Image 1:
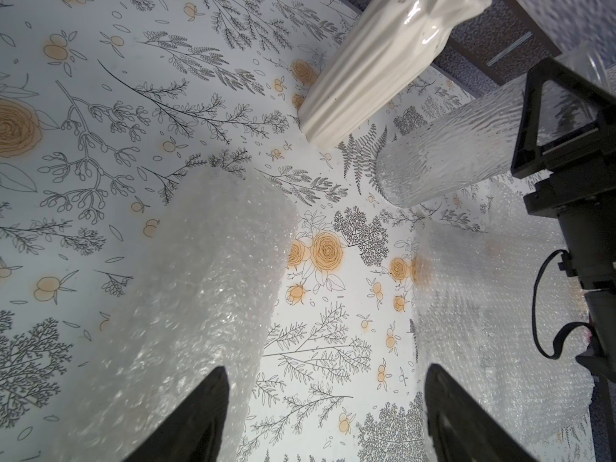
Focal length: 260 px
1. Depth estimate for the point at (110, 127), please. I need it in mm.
212 millimetres
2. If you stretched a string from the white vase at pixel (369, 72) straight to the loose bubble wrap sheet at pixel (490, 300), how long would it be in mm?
375 millimetres
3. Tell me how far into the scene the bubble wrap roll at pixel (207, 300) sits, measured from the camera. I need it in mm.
152 millimetres
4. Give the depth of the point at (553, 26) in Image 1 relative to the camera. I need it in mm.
380 millimetres
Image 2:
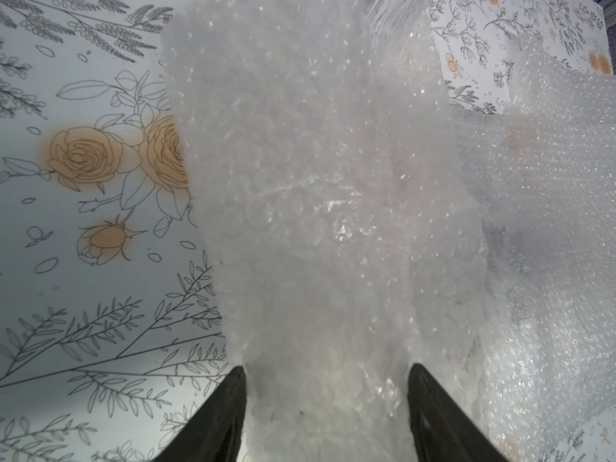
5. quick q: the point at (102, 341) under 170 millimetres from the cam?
yep
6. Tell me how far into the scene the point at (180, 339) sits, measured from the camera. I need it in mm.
134 millimetres
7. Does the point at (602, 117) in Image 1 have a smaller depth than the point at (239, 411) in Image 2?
nope
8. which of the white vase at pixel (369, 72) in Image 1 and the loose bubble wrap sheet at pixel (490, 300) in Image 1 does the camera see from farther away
the loose bubble wrap sheet
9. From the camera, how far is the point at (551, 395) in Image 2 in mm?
233 millimetres
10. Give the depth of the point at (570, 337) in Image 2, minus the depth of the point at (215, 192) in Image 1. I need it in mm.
75 millimetres
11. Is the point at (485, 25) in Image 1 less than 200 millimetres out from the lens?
nope
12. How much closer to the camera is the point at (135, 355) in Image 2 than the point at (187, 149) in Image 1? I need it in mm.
108 millimetres
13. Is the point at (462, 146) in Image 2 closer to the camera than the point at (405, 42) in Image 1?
nope
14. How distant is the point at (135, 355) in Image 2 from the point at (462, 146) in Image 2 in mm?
276 millimetres
